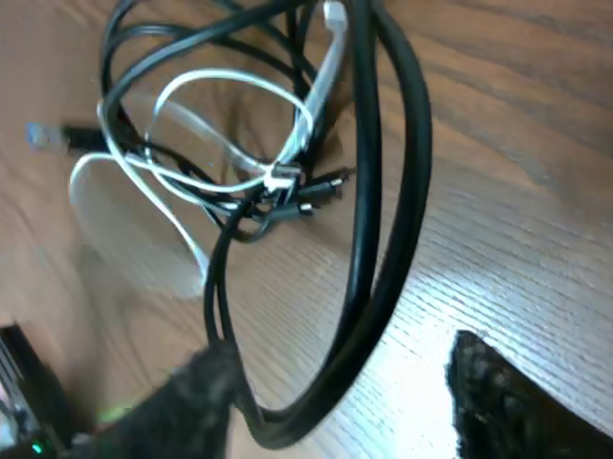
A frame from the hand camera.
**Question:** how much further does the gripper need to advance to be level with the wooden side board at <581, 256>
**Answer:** 6.2 cm.

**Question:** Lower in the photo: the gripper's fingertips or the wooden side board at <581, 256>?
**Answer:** The gripper's fingertips.

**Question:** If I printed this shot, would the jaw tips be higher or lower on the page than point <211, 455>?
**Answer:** Higher.

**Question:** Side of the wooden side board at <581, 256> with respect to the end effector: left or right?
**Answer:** Right.

